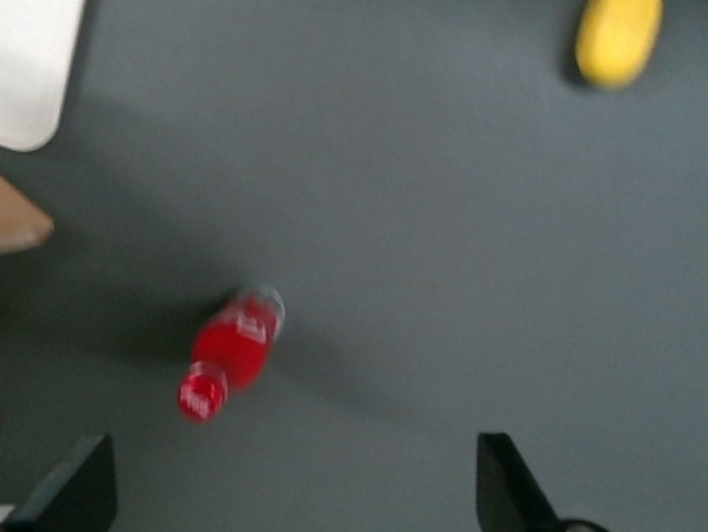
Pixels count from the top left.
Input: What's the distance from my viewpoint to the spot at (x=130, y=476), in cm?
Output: Around 59.8 cm.
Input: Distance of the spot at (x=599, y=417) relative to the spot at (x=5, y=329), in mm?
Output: 558 mm
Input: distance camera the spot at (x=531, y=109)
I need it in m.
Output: It's 0.519 m away.
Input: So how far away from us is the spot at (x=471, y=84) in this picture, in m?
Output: 0.516 m from the camera.
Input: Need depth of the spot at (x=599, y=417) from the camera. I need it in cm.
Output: I'd estimate 57.7 cm.
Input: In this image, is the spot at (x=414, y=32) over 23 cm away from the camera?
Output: Yep
